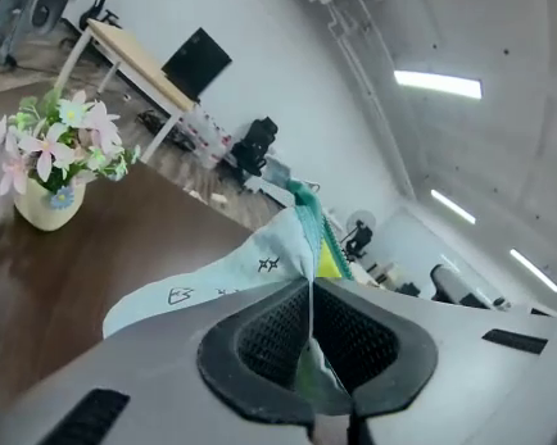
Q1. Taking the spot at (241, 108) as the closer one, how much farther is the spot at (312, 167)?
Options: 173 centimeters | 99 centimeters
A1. 99 centimeters

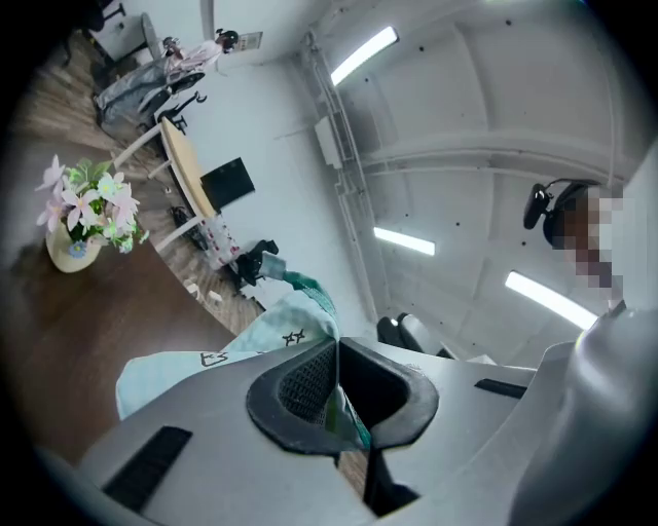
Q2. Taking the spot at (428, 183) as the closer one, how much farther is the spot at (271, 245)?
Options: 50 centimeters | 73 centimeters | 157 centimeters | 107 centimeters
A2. 73 centimeters

